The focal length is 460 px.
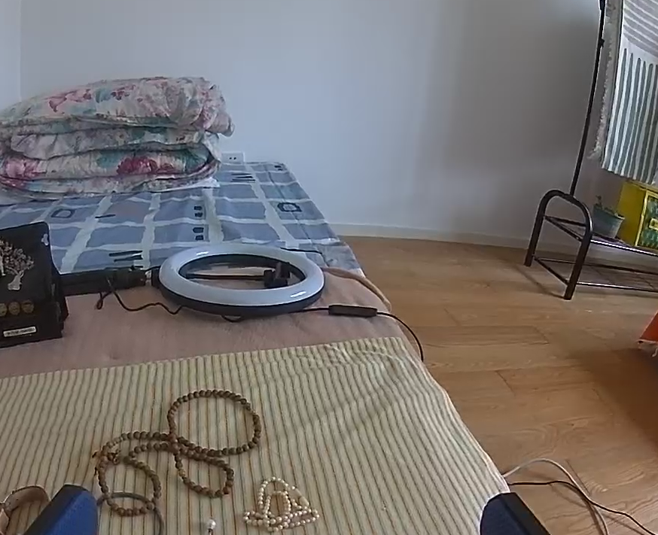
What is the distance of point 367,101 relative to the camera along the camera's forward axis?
177.7 centimetres

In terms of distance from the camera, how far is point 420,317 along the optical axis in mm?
1398

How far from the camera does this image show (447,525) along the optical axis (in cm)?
33.8

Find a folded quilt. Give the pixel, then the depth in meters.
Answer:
(99,134), 1.138 meters

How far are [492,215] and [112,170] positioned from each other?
1.662 metres

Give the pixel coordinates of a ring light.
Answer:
[241, 281]

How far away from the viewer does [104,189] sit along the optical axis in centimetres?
119.3

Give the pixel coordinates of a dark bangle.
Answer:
(128, 529)

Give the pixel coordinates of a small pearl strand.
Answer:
[278, 506]

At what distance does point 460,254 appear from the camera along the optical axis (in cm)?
197.9

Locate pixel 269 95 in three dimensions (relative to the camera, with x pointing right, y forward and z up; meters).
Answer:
(-0.212, 1.683, 0.666)

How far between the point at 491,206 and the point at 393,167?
1.754 ft

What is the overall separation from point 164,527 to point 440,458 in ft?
0.875

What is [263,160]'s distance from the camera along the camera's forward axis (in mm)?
1774

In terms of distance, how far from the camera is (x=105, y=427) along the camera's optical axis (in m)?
0.387

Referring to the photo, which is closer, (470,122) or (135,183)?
(135,183)

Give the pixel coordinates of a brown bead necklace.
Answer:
[190, 442]

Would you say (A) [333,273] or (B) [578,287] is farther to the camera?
(B) [578,287]

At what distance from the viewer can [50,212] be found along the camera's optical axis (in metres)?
1.042

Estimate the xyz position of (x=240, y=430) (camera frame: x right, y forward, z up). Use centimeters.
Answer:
(-8.4, 41.9, -15.5)

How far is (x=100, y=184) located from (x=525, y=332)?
1.361 m

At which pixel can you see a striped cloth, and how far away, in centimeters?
(356,435), 43.3 centimeters

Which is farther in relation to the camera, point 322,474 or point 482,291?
point 482,291
